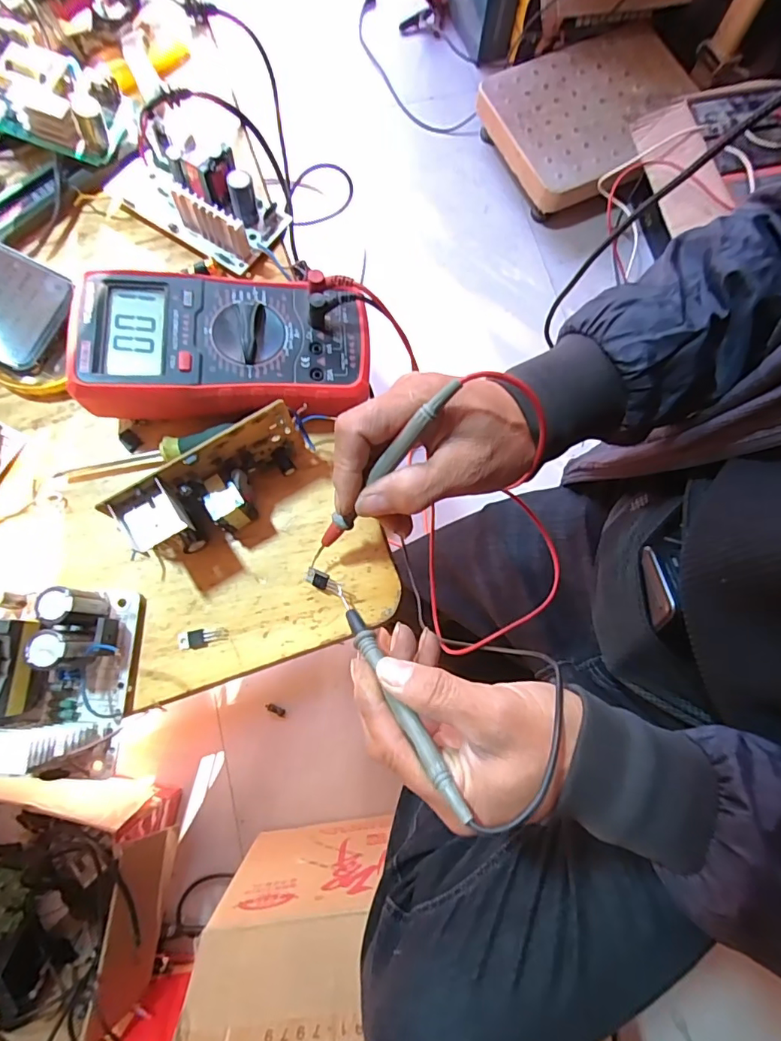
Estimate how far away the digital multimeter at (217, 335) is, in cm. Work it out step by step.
Endpoints: (66, 345), (369, 345)
Actual size: about 19.7 cm
Apparent size = 369 - 66 = 303 px
Focal length: about 500 px
Distance = focal length * actual size / apparent size = 500 * 19.7 / 303 = 32.5 cm
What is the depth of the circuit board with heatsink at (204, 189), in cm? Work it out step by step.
Endpoints: (142, 142), (287, 229)
Actual size: about 12.4 cm
Apparent size = sqrt((287 - 142)^2 + (229 - 142)^2) = 169 px
Distance = focal length * actual size / apparent size = 500 * 12.4 / 169 = 36.7 cm
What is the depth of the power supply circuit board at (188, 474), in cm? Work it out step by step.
Endpoints: (97, 510), (292, 415)
Actual size: about 13.1 cm
Apparent size = sqrt((292 - 97)^2 + (510 - 415)^2) = 217 px
Distance = focal length * actual size / apparent size = 500 * 13.1 / 217 = 30.2 cm
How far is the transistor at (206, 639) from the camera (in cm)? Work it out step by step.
Endpoints: (178, 643), (228, 633)
Actual size: about 3.2 cm
Apparent size = sqrt((228 - 178)^2 + (643 - 633)^2) = 51 px
Distance = focal length * actual size / apparent size = 500 * 3.2 / 51 = 31.4 cm
